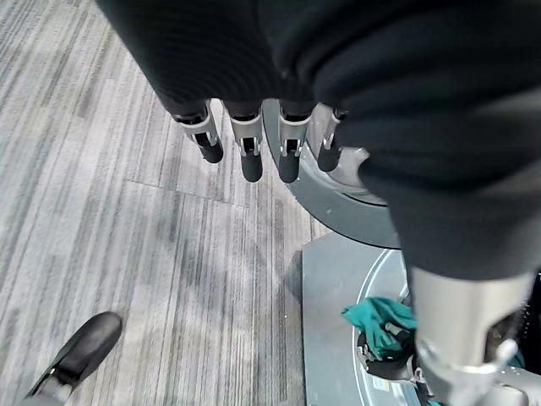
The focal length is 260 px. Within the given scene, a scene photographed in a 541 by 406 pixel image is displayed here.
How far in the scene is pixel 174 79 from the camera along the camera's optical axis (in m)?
0.063

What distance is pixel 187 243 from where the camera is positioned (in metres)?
0.561

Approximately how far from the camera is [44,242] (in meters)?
0.448

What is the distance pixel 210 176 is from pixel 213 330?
34.4 centimetres

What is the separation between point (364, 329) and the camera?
44.1 cm

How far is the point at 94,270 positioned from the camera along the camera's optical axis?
471 mm

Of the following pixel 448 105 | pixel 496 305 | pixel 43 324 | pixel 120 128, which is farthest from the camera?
pixel 120 128

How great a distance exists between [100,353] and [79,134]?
409 mm

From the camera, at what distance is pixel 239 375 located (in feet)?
1.773

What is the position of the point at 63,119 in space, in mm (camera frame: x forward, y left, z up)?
(513, 412, 192)

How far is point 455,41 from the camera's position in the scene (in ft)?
0.121

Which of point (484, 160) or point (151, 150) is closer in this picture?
point (484, 160)

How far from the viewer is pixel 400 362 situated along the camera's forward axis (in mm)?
373

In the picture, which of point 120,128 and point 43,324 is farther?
point 120,128

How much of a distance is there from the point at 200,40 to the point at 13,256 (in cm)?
55.8

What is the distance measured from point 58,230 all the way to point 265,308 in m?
0.426

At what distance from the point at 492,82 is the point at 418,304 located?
6.7 centimetres

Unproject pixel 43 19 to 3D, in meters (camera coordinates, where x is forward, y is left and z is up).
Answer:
(0.538, 0.485, 0.415)

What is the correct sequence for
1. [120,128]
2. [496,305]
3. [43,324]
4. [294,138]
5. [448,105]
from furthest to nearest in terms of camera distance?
[120,128] → [43,324] → [294,138] → [496,305] → [448,105]

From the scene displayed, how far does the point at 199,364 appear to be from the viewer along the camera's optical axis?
511 mm

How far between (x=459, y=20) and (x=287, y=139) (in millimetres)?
112

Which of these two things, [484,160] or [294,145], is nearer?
[484,160]

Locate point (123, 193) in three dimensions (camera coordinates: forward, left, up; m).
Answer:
(0.529, 0.304, 0.051)
